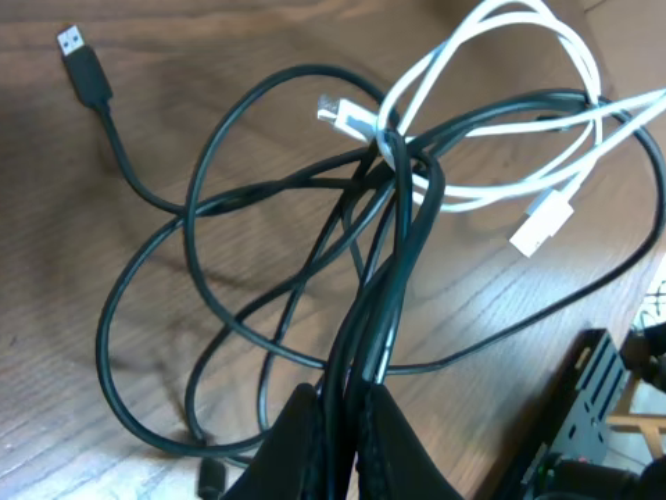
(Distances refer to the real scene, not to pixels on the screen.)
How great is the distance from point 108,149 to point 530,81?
0.474m

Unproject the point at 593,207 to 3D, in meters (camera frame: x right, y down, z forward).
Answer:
(0.331, -0.054, 0.560)

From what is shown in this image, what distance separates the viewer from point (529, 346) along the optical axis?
42.3 centimetres

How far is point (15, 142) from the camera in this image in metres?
0.212

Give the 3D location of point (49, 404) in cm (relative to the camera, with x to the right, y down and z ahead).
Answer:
(-12.6, 6.9, 20.1)

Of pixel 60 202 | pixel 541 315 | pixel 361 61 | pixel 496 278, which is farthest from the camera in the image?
pixel 541 315

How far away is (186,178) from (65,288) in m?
0.084

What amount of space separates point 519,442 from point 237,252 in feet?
0.990

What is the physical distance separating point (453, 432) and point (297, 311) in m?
0.165

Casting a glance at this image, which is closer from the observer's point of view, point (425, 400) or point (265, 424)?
point (265, 424)

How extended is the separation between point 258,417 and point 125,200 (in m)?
0.138

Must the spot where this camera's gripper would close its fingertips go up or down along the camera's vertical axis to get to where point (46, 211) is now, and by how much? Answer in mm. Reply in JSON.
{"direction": "up", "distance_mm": 52}

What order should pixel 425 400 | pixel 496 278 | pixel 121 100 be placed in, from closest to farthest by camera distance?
pixel 121 100 < pixel 425 400 < pixel 496 278

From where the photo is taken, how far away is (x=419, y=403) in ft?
1.077

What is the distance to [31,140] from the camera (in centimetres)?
21.5

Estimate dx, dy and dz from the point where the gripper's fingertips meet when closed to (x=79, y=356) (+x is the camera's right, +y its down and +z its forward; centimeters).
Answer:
(-11.9, 1.6, 11.6)

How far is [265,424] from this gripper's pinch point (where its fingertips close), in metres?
0.178

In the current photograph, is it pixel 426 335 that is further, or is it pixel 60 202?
pixel 426 335

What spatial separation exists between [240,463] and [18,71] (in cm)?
22.4

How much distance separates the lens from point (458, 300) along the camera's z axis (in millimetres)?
374

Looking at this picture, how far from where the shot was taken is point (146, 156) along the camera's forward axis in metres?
0.245

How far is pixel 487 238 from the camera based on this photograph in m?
0.414

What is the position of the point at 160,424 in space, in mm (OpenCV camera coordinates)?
(-86, 87, 225)

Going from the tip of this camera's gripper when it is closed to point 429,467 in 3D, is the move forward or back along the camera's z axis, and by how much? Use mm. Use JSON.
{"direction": "back", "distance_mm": 33}

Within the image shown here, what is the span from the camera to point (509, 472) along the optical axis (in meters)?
0.365

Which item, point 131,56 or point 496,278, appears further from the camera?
point 496,278

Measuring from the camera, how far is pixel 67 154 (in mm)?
223
